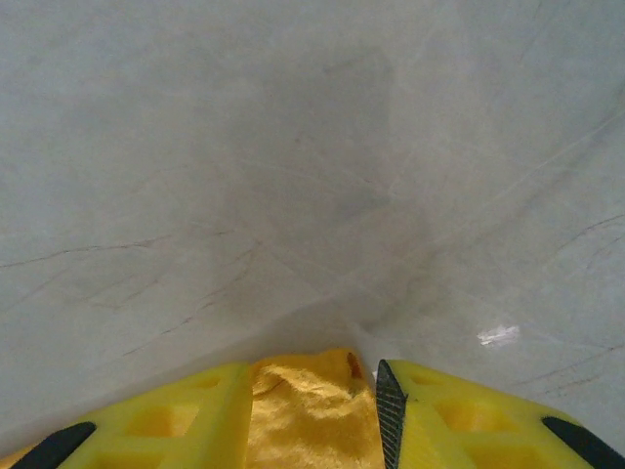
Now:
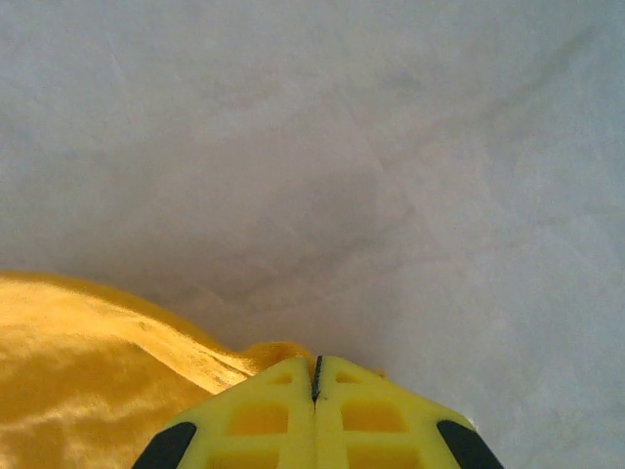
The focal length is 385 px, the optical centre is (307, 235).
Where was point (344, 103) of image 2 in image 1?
[286, 258]
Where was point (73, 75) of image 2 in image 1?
out of view
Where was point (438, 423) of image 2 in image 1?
on the gripper
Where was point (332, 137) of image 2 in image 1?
[284, 309]
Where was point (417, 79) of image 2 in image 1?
[392, 195]
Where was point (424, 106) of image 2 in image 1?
[413, 233]
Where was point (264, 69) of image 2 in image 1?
[146, 241]
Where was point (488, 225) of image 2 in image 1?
[545, 364]
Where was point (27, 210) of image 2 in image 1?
out of view
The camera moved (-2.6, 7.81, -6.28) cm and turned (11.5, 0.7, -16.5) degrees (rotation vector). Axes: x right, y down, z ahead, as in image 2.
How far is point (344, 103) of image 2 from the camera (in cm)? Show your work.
Match in image 1: (286, 258)
Lens distortion: small
With the camera's turn undone = (286, 258) rotated by (-11.5, -0.7, 16.5) degrees = (263, 329)
Parallax in y = 329 - 103 = 226 px
Pixels from centre = 329 - 235 = 94 px
Depth = (focal length * move down - pixels from centre * move ahead) / parallax = (385 * 7.81 - 94 * (-6.28)) / 226 = (3006.85 - (-590.32)) / 226 = 3597.17 / 226 = 15.9 cm
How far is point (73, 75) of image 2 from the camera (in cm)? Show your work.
Match in image 1: out of view, so can't triangulate
Depth by eye ~ 16.6 cm
